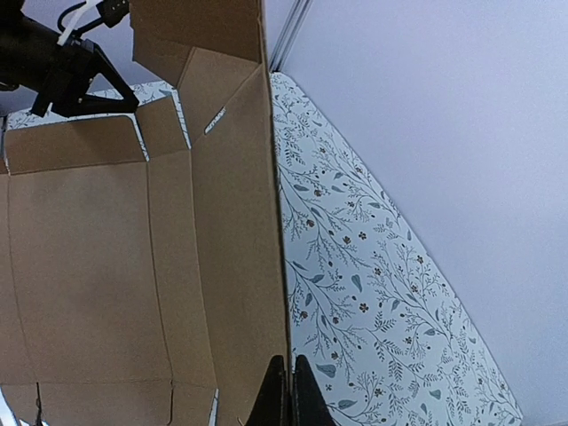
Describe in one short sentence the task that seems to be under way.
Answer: A gripper seems to be handling or reaching for the edge of an open cardboard box.
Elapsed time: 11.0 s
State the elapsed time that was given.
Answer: 11.0 s
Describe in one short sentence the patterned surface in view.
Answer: It is a pale surface printed with leafy branches and small flowers.
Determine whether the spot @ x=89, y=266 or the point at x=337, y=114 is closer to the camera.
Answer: the spot @ x=89, y=266
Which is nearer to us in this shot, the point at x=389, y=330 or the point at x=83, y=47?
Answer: the point at x=83, y=47
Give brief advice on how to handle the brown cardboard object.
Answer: Grip its edge gently to avoid bending it.
